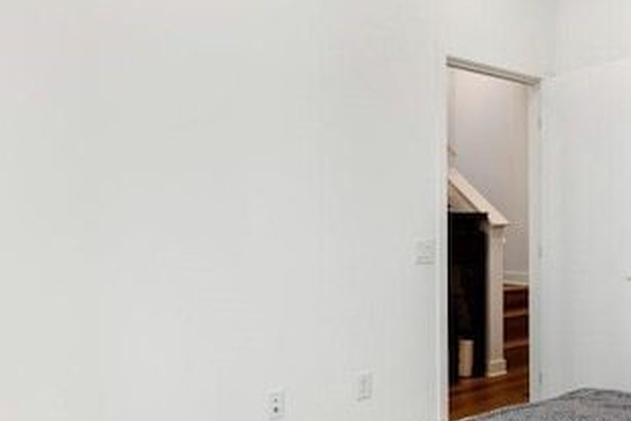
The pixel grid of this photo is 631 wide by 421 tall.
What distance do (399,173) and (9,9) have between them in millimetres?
1617

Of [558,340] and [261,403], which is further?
[558,340]

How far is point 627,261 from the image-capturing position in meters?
2.83

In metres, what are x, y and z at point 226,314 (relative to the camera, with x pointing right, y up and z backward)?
(-0.33, -0.41, -2.44)

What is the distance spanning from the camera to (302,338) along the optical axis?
260 cm

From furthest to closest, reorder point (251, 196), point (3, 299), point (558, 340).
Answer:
1. point (558, 340)
2. point (251, 196)
3. point (3, 299)

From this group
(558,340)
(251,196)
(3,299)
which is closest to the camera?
(3,299)

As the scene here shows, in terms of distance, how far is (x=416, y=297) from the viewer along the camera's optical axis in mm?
2921

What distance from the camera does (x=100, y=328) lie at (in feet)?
7.31

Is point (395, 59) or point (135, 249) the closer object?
point (135, 249)

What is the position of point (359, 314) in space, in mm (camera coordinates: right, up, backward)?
(211, -476, -2752)

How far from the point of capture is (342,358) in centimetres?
271

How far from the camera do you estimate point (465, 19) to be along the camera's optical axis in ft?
10.3

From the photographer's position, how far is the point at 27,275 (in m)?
2.13

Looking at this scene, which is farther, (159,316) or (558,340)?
(558,340)

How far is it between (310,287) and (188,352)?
56cm

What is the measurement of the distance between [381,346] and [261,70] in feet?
4.41

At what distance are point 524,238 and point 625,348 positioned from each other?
3.08 metres

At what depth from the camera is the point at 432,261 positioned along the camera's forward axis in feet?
9.77

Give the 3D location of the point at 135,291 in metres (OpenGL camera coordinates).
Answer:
(-0.62, -0.29, -2.29)

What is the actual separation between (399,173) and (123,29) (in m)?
1.30

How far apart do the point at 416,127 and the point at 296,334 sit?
1159 mm

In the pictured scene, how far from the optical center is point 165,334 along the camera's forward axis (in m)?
2.33
